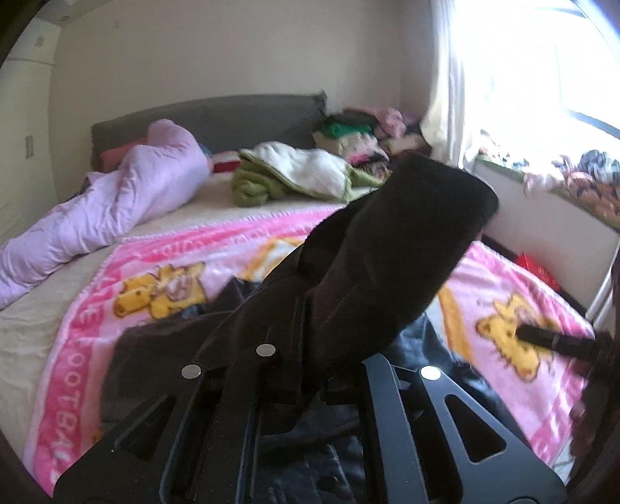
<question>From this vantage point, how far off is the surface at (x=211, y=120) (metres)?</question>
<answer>1.636 metres</answer>
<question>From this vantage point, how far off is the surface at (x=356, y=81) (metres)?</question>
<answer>2.006 metres</answer>
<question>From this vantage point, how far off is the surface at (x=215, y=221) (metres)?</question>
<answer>0.761 metres</answer>
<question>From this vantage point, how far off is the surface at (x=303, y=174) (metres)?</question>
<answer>0.939 metres</answer>
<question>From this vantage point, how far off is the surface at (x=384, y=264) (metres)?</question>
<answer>0.074 metres</answer>
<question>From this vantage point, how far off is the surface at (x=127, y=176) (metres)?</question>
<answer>0.677 metres</answer>
